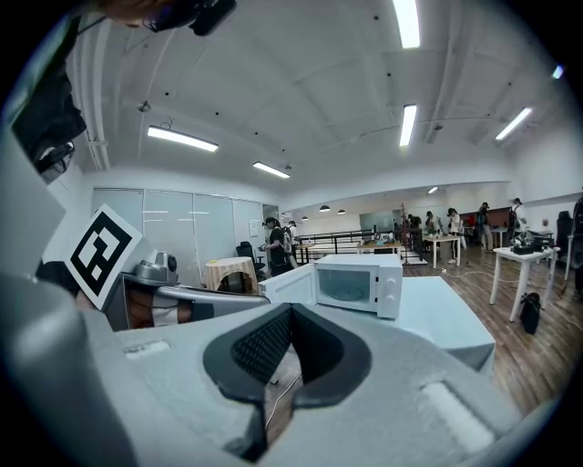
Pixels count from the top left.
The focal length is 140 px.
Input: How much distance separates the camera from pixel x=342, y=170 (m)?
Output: 3.91 m
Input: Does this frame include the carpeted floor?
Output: No
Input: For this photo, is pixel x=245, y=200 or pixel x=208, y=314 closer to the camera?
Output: Pixel x=208, y=314
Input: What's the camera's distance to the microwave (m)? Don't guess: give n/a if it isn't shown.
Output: 0.80 m
